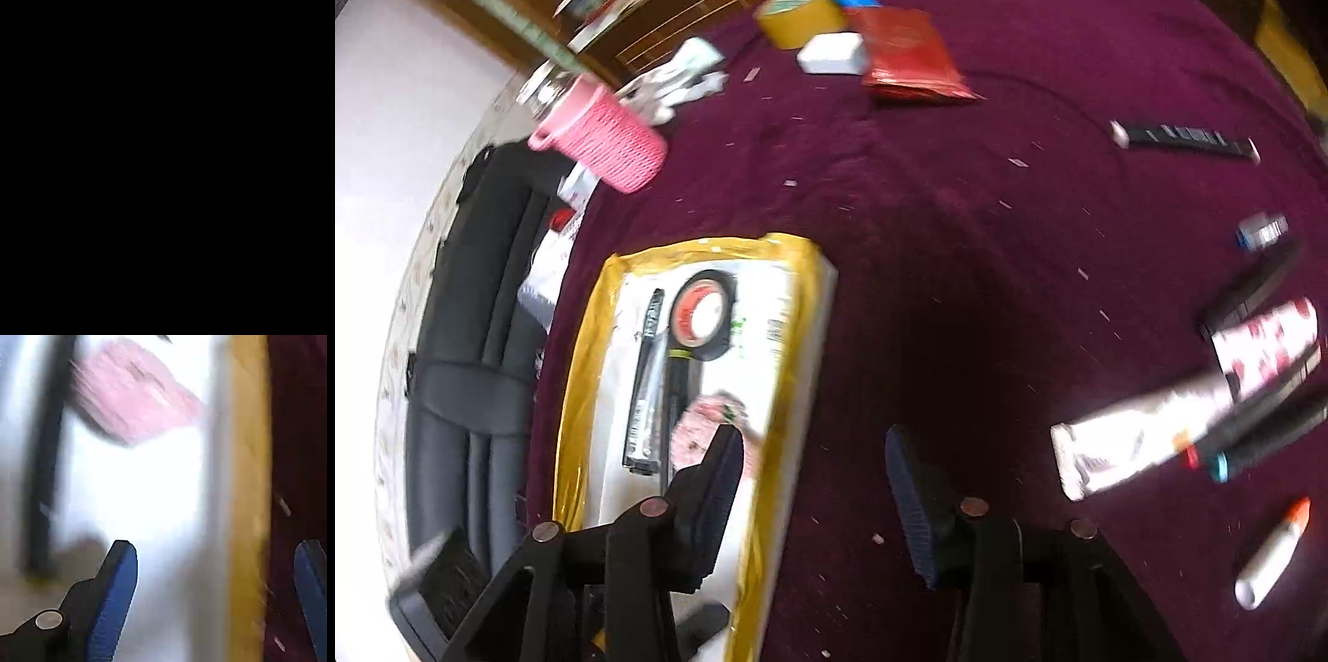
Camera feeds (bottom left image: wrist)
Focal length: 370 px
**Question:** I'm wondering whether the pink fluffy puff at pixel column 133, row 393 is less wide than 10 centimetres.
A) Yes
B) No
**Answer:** A

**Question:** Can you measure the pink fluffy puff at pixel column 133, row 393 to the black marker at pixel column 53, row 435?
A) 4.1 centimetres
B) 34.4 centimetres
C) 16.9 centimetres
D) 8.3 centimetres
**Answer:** A

